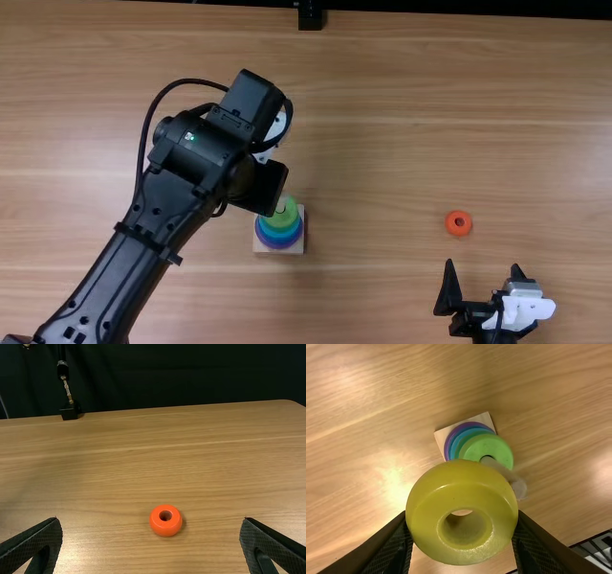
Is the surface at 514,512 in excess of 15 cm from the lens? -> No
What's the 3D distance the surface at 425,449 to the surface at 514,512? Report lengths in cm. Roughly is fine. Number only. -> 23
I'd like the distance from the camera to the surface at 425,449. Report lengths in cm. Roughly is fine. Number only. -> 28
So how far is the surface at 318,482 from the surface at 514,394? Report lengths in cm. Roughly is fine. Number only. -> 32
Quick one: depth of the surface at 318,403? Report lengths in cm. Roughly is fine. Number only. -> 25
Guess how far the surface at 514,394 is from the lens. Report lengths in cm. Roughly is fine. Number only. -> 28
